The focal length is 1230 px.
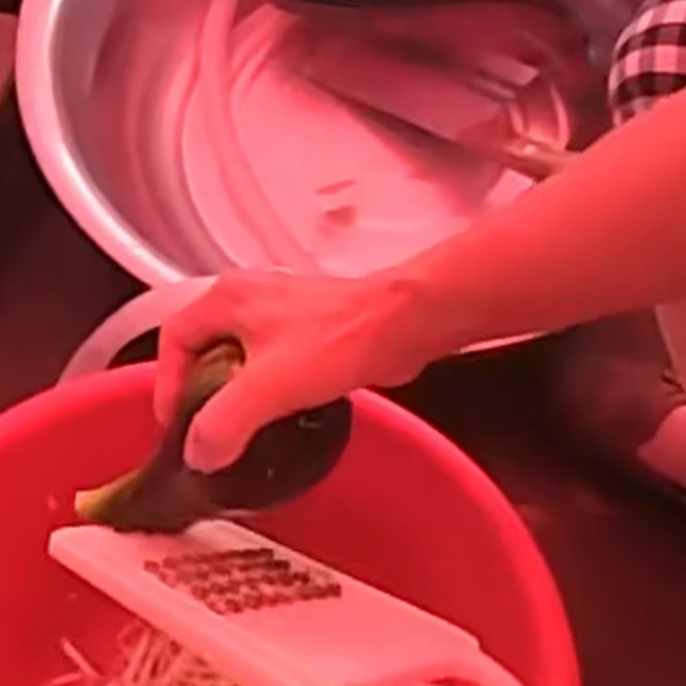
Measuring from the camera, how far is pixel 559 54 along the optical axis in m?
1.007

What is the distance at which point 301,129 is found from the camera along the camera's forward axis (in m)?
1.037

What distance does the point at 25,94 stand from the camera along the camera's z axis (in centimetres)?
90.9

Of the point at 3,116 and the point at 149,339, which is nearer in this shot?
the point at 149,339

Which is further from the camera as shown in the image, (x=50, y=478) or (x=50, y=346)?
(x=50, y=346)

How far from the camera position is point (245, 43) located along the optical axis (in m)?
1.091

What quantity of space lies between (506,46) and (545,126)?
7.4cm

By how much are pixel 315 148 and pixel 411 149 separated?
7.9 centimetres

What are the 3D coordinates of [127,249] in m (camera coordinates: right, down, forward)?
(-0.147, -0.063, 0.849)

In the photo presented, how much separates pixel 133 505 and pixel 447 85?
522mm

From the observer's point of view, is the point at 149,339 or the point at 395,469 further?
the point at 149,339

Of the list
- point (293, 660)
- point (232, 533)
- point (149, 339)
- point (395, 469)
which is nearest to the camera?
point (293, 660)

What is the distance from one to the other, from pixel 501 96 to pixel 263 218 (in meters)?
0.221

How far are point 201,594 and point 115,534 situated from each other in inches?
3.66

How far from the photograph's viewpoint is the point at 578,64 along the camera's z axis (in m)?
1.005

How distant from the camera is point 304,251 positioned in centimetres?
100.9

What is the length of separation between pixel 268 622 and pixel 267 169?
0.569m

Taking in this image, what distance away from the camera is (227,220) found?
989 mm

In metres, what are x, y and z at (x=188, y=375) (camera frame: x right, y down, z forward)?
(-0.073, 0.015, 0.587)

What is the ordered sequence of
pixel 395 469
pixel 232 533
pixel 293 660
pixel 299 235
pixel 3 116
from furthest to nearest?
1. pixel 3 116
2. pixel 299 235
3. pixel 395 469
4. pixel 232 533
5. pixel 293 660

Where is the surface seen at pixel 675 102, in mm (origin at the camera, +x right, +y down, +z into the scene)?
(126, -91, 464)

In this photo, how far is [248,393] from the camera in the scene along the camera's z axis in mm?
533

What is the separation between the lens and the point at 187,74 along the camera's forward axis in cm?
104.3
